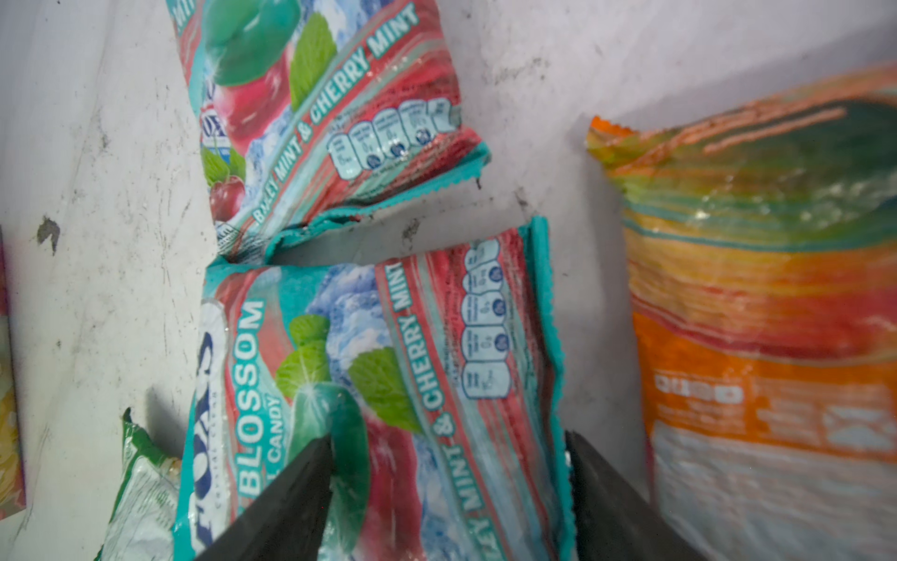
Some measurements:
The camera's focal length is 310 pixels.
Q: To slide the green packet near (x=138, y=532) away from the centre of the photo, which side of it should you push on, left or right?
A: Right.
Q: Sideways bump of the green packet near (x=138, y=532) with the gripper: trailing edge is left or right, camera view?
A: Right.
